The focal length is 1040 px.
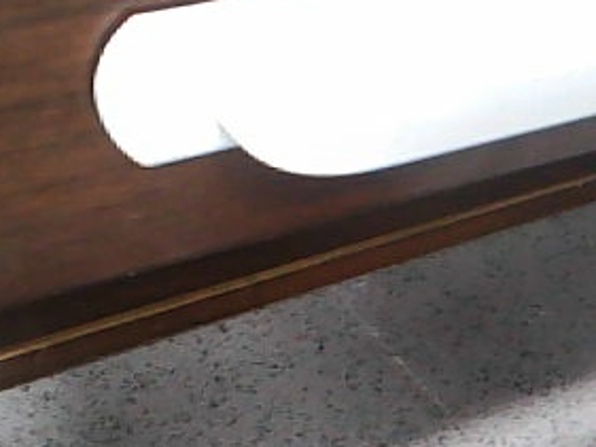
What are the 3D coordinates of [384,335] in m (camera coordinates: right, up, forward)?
(0.033, -0.043, 0.394)

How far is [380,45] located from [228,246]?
2.19 inches

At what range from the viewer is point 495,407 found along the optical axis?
14.19 inches

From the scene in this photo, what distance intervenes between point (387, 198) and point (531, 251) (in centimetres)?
21.5

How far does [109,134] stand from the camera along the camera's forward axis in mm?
207

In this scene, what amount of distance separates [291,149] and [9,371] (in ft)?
0.690

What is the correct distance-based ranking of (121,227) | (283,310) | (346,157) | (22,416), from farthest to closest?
1. (283,310)
2. (22,416)
3. (121,227)
4. (346,157)

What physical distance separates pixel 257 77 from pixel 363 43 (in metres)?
0.025

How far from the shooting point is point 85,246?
8.55 inches

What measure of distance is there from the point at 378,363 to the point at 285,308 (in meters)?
0.048

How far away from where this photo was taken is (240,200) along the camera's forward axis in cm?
22.8

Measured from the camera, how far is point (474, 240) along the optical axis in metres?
0.449

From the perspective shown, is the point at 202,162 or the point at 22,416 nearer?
the point at 202,162

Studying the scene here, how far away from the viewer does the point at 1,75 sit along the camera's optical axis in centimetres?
19.3

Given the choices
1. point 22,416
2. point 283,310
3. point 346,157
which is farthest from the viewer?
point 283,310

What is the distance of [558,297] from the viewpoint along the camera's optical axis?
0.414 m

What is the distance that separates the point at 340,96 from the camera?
0.196 metres

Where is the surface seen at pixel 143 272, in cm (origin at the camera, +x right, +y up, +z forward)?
(-3.3, -1.1, 22.8)

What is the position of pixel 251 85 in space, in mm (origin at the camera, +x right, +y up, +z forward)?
(-9, 27, 206)

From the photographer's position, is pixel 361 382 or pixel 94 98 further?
pixel 361 382

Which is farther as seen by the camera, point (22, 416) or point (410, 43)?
point (22, 416)

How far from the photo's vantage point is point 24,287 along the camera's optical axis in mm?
215

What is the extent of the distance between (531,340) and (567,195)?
3.82 inches
